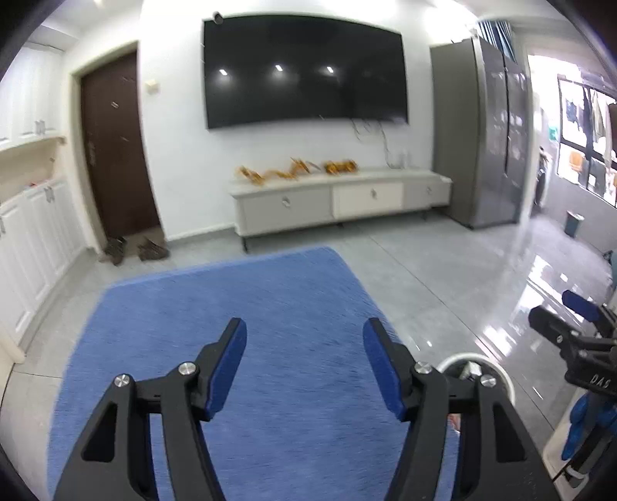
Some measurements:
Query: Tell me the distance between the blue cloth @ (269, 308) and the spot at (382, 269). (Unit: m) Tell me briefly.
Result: Just about 1.02 metres.
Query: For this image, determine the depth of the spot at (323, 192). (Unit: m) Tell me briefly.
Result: Depth: 1.50 metres.
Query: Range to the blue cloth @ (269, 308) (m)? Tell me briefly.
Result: 0.39 metres.
